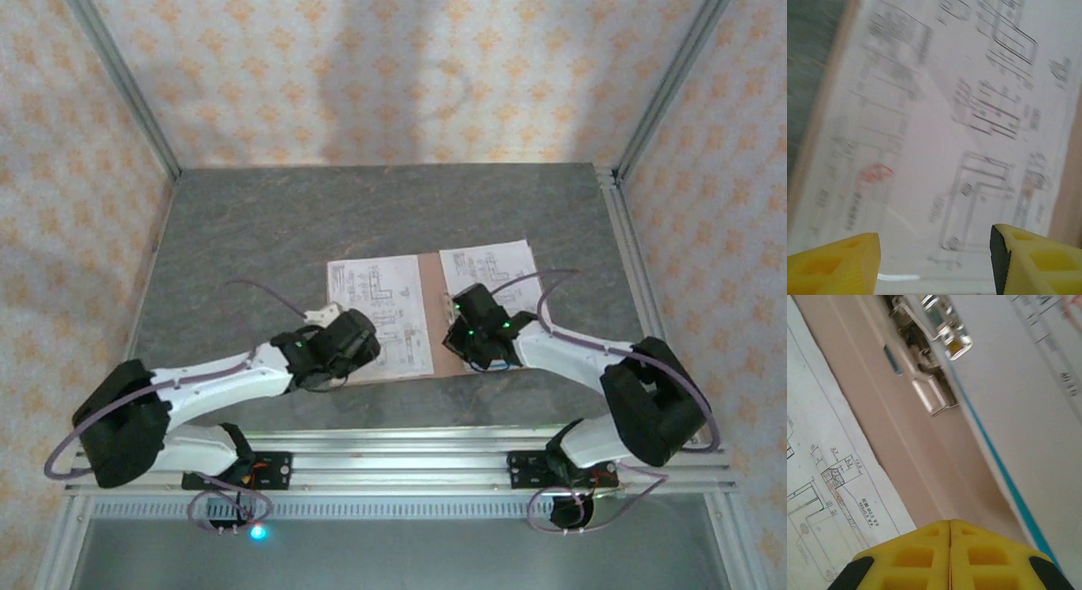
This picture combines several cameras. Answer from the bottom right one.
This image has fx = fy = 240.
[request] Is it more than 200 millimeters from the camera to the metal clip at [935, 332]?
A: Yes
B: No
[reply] B
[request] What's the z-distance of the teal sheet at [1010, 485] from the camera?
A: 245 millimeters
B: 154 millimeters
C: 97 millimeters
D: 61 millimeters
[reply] C
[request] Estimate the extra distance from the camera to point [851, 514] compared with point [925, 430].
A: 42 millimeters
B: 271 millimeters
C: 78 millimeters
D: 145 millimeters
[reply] A
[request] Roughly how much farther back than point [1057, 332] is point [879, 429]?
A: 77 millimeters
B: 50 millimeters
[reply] B
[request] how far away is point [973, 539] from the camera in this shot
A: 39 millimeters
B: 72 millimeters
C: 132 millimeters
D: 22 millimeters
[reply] B
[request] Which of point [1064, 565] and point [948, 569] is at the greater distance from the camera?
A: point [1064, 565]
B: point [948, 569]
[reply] A
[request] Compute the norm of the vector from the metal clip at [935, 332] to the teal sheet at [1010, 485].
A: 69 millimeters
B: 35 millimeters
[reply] A
